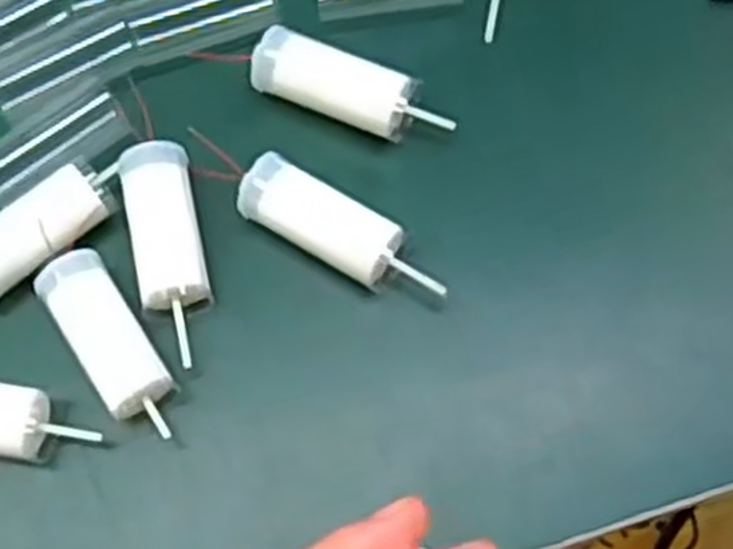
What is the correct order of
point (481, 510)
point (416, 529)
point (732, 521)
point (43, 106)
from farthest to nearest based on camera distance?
point (732, 521), point (43, 106), point (481, 510), point (416, 529)

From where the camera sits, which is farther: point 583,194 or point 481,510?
point 583,194

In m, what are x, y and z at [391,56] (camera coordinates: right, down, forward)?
(0.008, -0.072, 0.342)

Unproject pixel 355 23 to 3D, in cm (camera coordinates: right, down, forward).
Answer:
(-0.4, -8.4, 34.7)

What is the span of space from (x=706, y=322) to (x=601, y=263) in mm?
35

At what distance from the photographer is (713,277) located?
1.029 ft

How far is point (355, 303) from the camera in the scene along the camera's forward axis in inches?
12.31

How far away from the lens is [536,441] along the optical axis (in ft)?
0.97

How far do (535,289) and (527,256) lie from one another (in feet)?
0.04

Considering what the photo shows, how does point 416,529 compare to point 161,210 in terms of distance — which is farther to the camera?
point 161,210

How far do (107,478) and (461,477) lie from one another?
10.1cm

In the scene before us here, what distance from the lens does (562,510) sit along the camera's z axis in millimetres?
290

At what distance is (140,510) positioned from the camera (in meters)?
0.29

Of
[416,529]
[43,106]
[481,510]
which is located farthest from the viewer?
[43,106]

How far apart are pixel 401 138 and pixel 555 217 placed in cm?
5.5

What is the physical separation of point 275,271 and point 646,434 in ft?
0.39

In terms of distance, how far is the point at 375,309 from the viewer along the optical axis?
1.023ft

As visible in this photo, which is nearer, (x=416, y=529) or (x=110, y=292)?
(x=416, y=529)

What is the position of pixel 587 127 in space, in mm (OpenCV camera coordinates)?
(70, -47, 331)

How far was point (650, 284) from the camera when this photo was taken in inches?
12.36

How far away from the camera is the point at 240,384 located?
30.4cm

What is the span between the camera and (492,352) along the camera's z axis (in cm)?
30.6

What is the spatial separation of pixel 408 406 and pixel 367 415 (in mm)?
12
